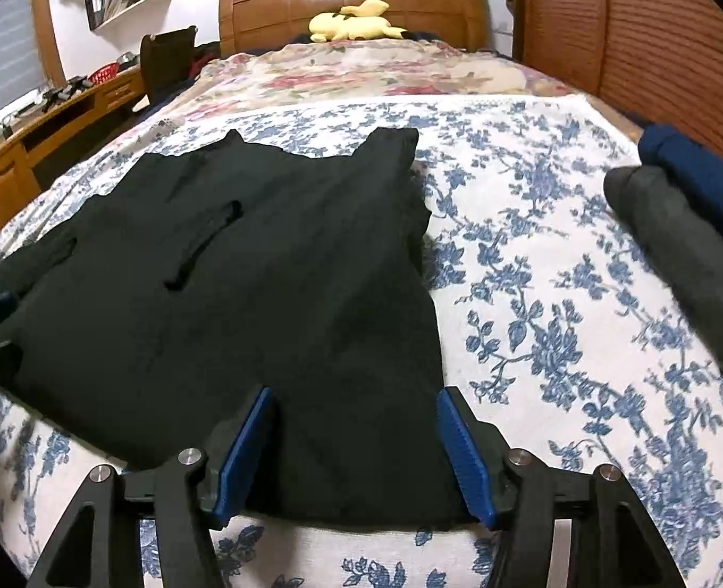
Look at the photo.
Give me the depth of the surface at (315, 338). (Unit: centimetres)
13.4 cm
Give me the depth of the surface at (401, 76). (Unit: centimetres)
72.6 cm
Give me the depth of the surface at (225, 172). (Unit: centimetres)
27.2 cm
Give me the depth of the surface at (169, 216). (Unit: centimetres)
23.0 cm
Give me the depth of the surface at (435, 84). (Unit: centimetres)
62.9 cm
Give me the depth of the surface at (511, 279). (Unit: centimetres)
19.4 cm
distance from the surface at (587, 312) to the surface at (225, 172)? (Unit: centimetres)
30.0 cm
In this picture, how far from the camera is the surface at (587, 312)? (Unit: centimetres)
17.0 cm
